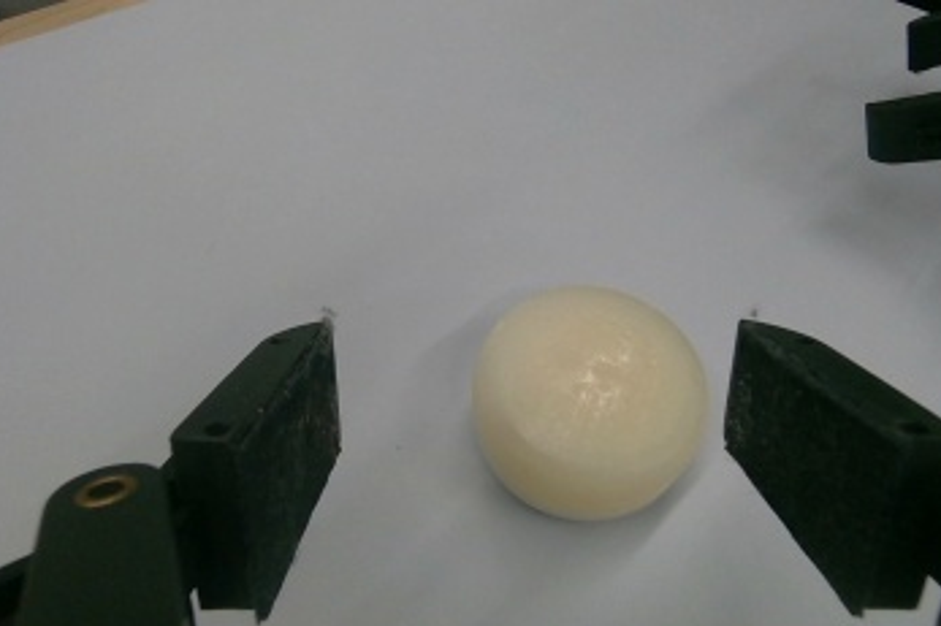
1. check: width of the round cream soap bar < 2.7 centimetres?
a) No
b) Yes
a
